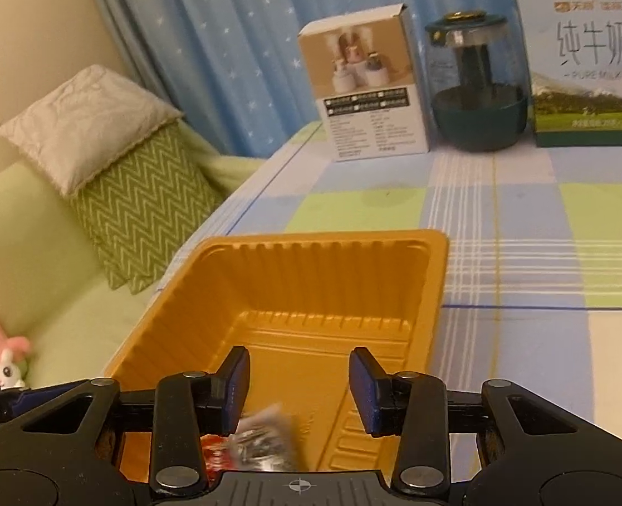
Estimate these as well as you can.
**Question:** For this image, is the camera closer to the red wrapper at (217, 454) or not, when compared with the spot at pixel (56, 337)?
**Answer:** Yep.

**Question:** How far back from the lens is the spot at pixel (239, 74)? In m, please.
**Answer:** 1.14 m.

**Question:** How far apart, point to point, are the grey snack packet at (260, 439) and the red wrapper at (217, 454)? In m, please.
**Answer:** Looks like 0.03 m.

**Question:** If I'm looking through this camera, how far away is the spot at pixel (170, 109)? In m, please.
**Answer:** Maybe 1.16 m.

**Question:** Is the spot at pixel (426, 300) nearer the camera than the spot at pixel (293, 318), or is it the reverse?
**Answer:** The spot at pixel (426, 300) is closer.

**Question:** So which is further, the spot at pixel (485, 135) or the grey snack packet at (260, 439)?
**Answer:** The spot at pixel (485, 135), it's more distant.

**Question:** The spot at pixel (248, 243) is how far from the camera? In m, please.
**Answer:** Depth: 0.34 m.

